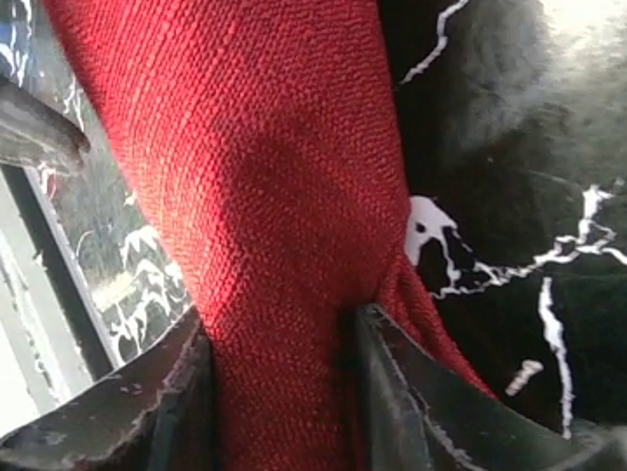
Which of the two, the spot at (612, 285) or the spot at (495, 361), is further from the camera? Reply in plain English.
Looks like the spot at (495, 361).
Distance of the spot at (216, 339) from the lens? Reply in plain English.
Roughly 11.8 centimetres.
Report the depth value at the spot at (121, 377). Reply in plain English.
9.7 centimetres.
Give me the direct distance from the spot at (157, 184) to the spot at (612, 285). Reply in plain English.
It comes to 7.6 centimetres.
What's the distance to the spot at (211, 346) from the camera position? Reply in plain English.
12.1 centimetres.
